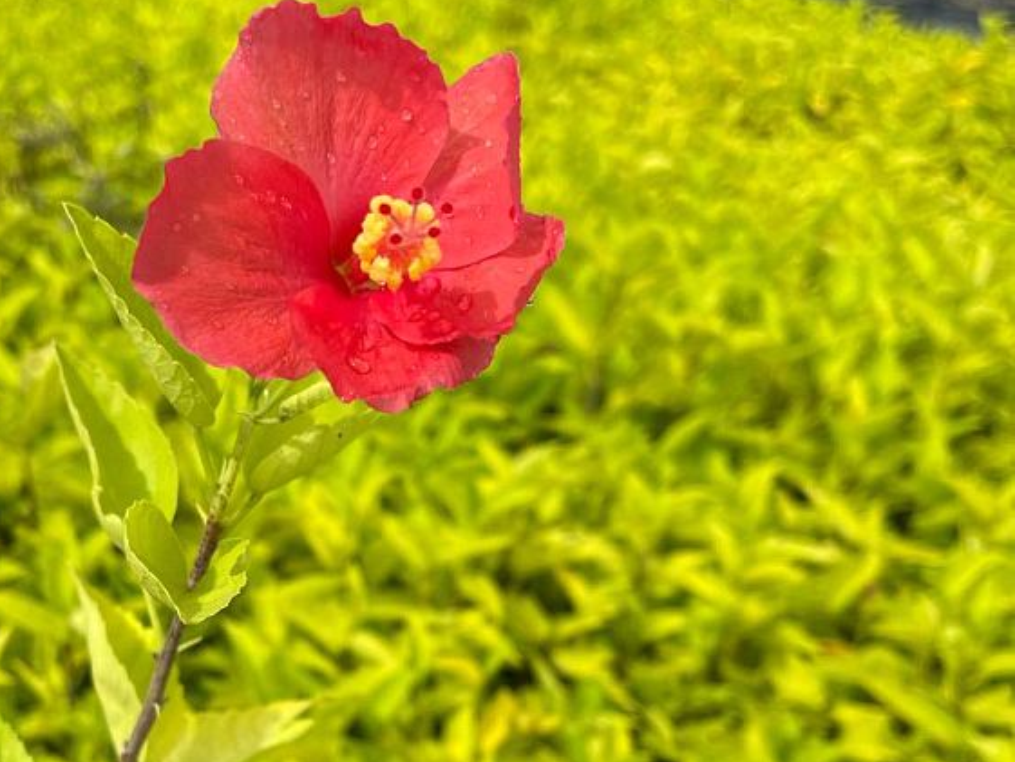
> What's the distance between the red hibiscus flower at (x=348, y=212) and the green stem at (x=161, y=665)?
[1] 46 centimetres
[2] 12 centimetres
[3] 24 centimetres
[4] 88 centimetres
2
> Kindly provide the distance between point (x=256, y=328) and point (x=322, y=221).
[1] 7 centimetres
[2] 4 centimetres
2
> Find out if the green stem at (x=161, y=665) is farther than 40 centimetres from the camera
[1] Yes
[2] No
1
